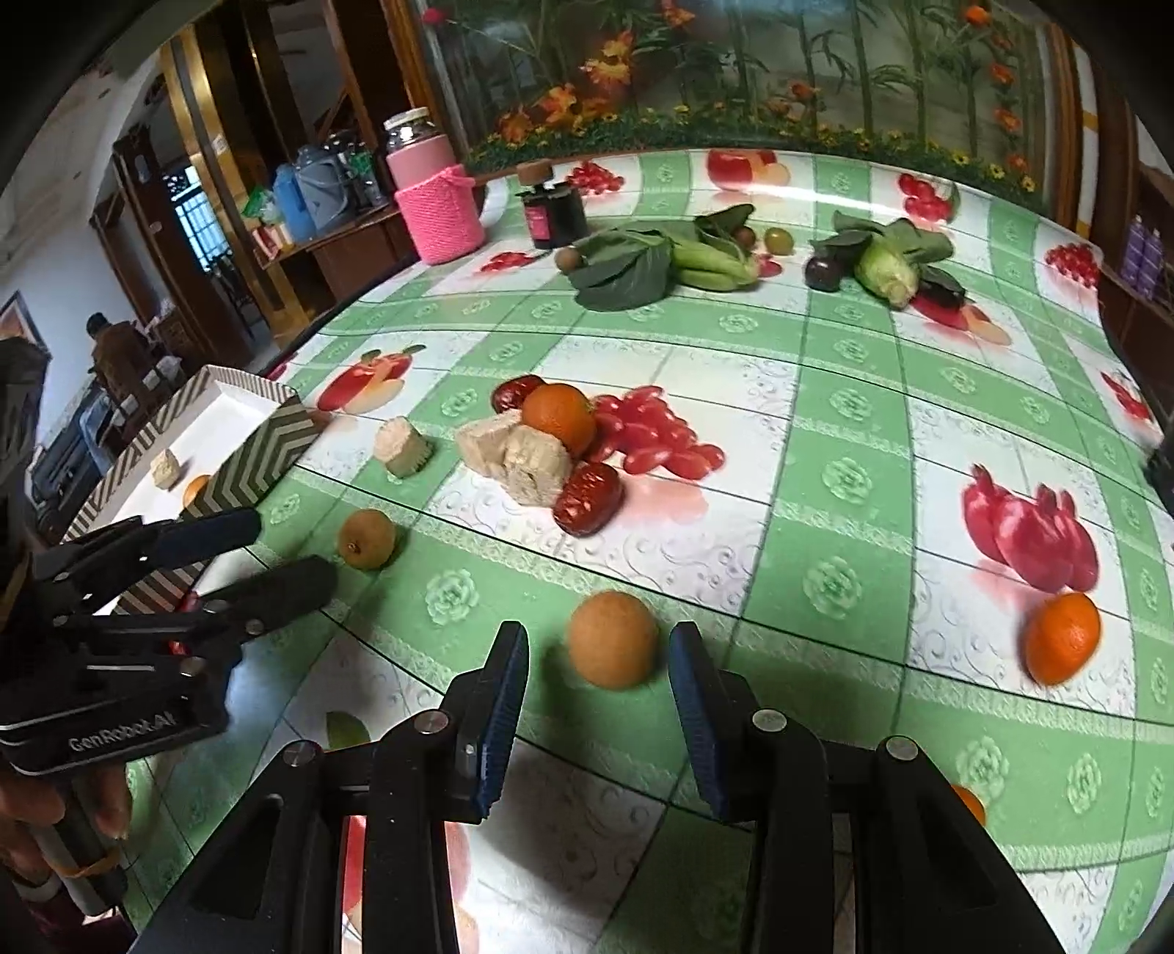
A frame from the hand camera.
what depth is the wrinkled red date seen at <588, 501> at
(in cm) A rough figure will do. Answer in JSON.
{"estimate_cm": 16}

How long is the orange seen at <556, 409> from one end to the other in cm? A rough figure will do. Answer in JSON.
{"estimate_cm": 3}

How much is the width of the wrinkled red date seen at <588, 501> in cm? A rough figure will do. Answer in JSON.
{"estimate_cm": 2}

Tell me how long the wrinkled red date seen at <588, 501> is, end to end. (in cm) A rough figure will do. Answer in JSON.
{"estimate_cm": 3}

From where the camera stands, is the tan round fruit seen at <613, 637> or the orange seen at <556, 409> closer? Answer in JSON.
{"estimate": "tan round fruit"}

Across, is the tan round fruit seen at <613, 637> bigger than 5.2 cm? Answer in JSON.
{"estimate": false}

